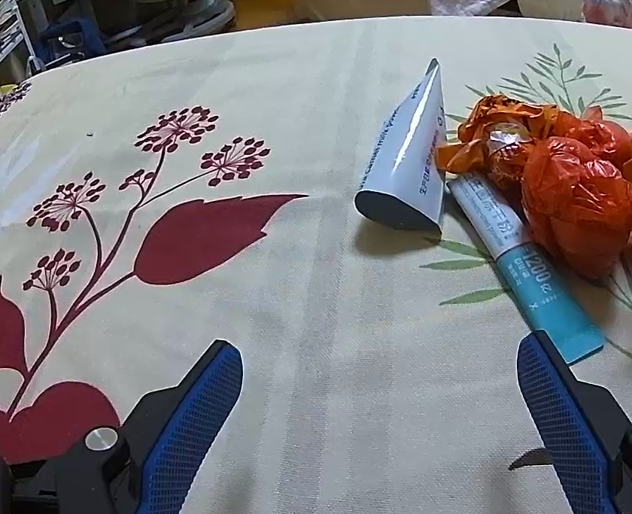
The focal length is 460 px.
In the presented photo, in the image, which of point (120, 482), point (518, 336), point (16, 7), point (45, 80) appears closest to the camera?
point (120, 482)

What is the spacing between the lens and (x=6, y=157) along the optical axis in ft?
1.021

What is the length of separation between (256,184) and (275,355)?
98 mm

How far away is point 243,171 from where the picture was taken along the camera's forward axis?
0.784 ft

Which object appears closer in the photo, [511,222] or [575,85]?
[511,222]

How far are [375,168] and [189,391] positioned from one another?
123mm

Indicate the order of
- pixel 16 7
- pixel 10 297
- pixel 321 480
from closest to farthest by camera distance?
pixel 321 480, pixel 10 297, pixel 16 7

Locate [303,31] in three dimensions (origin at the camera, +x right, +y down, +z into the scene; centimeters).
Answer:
(-1.5, -19.5, 36.8)

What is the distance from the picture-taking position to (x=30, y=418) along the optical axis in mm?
157

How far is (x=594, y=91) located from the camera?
24.9cm

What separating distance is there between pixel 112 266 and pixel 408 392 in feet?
0.485

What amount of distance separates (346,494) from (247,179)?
16.0 cm

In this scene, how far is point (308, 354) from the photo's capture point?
0.162 metres

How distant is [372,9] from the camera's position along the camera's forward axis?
99.7 cm

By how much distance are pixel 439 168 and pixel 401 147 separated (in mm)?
19

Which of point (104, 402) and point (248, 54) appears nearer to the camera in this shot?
point (104, 402)

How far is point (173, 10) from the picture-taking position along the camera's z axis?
7.188 ft

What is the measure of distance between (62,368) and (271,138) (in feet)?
0.542

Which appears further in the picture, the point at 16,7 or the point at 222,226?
the point at 16,7

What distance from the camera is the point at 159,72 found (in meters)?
0.359

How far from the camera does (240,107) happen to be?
28.9cm

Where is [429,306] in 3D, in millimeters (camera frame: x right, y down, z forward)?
(41, 19, 166)

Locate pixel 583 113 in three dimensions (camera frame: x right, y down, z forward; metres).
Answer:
(0.160, -0.086, 0.235)
